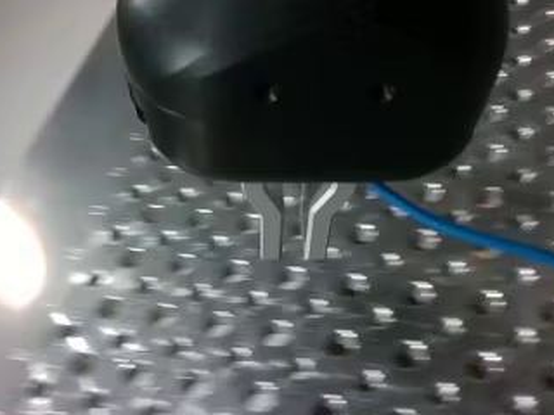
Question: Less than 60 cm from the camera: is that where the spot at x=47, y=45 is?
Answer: yes

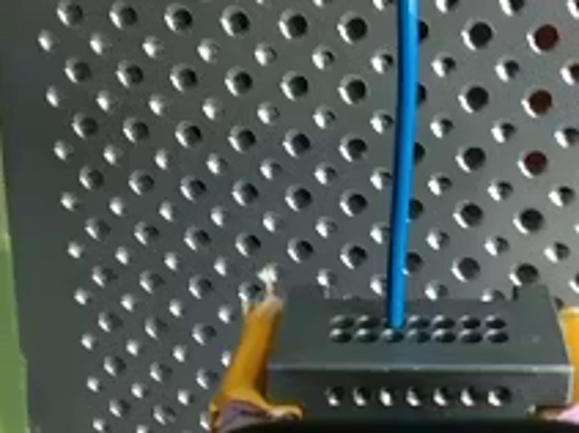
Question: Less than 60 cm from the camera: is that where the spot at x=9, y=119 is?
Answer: yes

